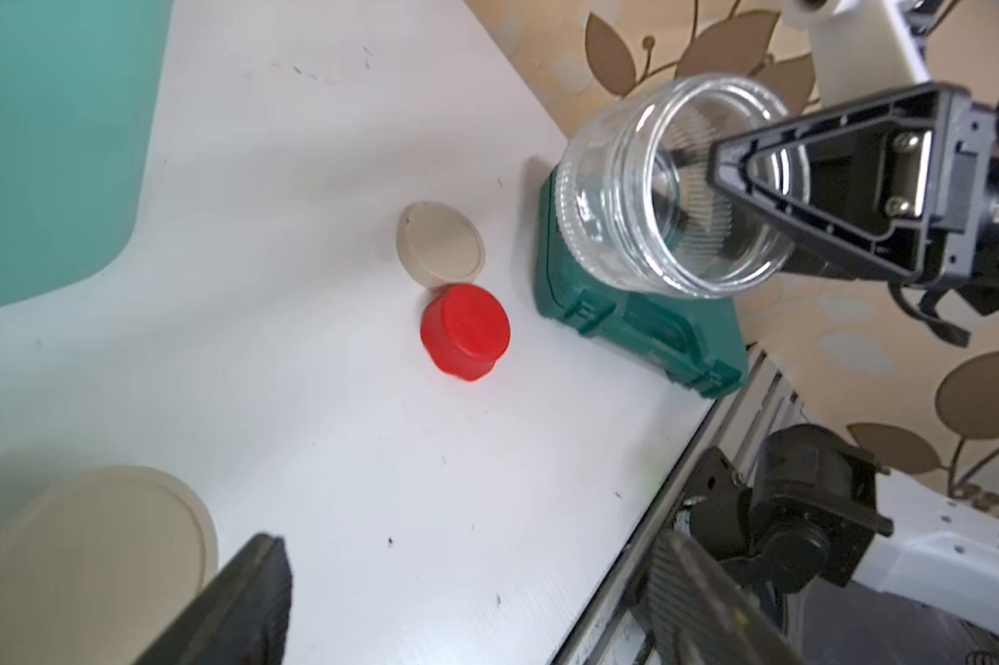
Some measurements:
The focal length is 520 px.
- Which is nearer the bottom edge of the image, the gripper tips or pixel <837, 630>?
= pixel <837, 630>
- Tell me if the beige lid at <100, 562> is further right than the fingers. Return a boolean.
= false
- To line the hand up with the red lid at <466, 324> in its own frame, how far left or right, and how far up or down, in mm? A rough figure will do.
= 4 to the left, 130 down
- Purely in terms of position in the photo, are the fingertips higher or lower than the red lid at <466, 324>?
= lower
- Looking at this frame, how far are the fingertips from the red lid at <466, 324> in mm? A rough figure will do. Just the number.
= 306
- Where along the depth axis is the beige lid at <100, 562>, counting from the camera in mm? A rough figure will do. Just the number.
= 197
